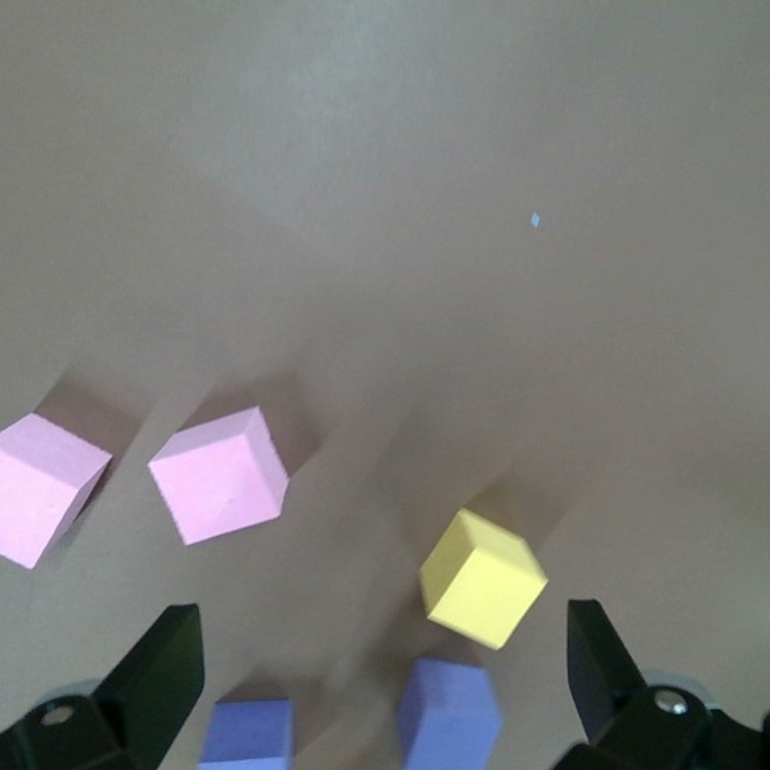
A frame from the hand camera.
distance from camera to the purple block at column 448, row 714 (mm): 448
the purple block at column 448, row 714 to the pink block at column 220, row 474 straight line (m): 0.242
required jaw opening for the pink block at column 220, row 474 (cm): 7.7
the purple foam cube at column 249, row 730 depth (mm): 465
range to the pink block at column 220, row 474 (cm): 38.6
